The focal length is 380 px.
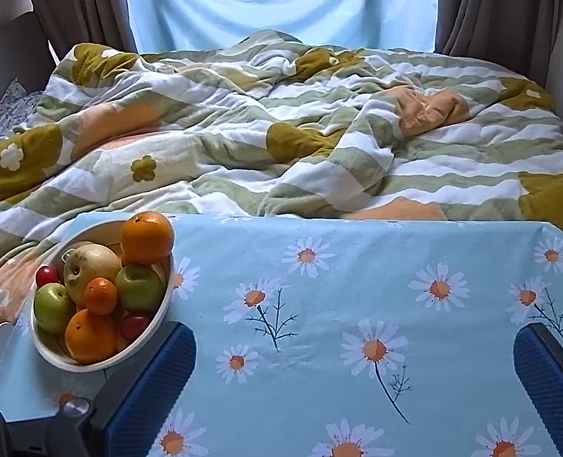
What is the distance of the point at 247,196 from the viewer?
75.0cm

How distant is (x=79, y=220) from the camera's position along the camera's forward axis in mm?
511

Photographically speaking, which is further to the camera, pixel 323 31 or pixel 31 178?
pixel 323 31

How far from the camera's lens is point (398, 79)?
0.976 metres

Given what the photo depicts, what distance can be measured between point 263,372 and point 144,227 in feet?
0.587

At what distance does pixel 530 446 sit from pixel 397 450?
0.118m

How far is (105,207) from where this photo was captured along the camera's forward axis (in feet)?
2.706

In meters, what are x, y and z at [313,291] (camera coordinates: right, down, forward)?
(0.032, 0.064, 0.382)

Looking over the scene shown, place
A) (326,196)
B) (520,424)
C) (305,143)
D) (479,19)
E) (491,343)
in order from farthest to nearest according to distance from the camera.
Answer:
(479,19) > (305,143) > (326,196) > (491,343) > (520,424)

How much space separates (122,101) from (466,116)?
902 millimetres

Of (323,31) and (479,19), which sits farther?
(323,31)

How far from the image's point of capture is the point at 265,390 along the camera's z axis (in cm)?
31.8

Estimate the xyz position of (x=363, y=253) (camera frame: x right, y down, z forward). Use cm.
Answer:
(8.8, 2.7, 40.5)

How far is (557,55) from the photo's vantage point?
95.2 cm

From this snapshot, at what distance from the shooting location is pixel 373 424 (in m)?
0.282

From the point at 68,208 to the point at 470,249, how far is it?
2.788 feet

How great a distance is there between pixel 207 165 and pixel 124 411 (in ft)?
2.584

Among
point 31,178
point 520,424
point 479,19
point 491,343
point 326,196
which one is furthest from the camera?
point 479,19

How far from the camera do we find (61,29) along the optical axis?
1281 millimetres

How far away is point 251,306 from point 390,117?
0.607 m

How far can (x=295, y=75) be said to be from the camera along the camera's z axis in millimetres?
1106

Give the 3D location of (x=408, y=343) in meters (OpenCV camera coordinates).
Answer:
(0.114, 0.108, 0.326)

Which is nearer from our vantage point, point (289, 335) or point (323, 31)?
point (289, 335)
